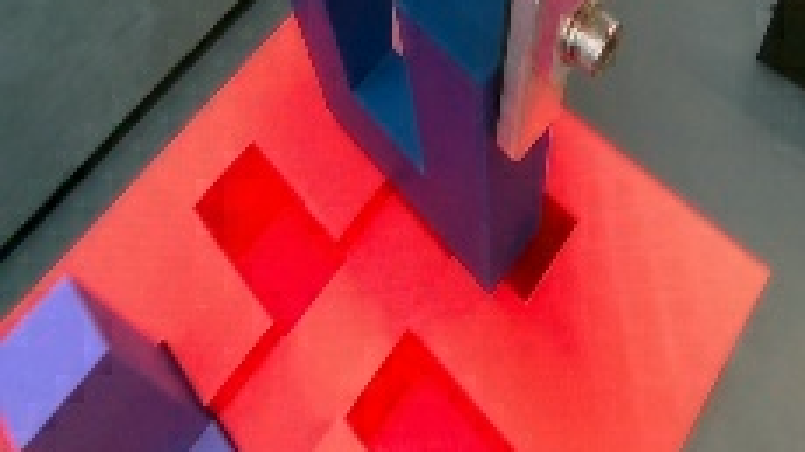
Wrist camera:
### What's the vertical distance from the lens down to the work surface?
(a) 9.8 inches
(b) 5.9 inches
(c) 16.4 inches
a

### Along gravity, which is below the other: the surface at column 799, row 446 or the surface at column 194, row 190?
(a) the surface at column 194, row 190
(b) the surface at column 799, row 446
b

